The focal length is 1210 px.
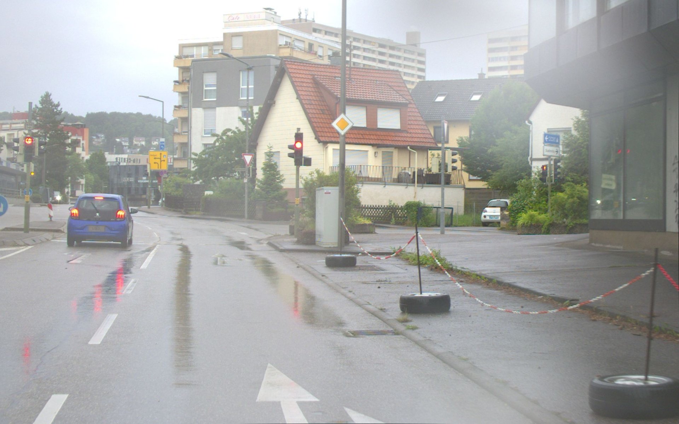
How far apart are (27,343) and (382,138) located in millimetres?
57395

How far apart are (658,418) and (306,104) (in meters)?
62.2

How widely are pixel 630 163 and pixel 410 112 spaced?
147ft

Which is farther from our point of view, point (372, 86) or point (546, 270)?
point (372, 86)

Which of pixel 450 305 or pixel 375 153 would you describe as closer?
pixel 450 305

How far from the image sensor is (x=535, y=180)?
56686 mm

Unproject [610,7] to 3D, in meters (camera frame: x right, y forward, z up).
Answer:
(5.10, 22.62, 3.71)

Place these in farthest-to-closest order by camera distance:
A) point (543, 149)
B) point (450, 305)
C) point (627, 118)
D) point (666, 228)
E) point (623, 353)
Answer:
point (543, 149), point (627, 118), point (666, 228), point (450, 305), point (623, 353)

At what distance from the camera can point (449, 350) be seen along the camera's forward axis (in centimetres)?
1134

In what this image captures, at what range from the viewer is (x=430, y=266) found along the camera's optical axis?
23346mm

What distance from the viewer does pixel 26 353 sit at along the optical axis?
10932 mm

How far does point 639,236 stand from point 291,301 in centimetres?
1068

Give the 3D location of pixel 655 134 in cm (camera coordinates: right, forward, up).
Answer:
(655, 2497, 150)

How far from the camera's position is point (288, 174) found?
2610 inches

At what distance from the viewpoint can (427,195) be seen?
2616 inches

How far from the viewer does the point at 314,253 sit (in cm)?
2883

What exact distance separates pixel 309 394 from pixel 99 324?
477 cm

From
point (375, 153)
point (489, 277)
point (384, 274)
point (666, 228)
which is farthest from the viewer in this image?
point (375, 153)

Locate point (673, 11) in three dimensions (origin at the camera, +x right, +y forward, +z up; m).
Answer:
(5.49, 19.81, 3.18)

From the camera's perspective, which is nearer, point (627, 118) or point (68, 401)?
point (68, 401)

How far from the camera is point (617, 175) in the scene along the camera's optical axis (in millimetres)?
26048

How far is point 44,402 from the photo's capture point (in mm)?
8494

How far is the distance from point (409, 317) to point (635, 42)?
32.0 ft
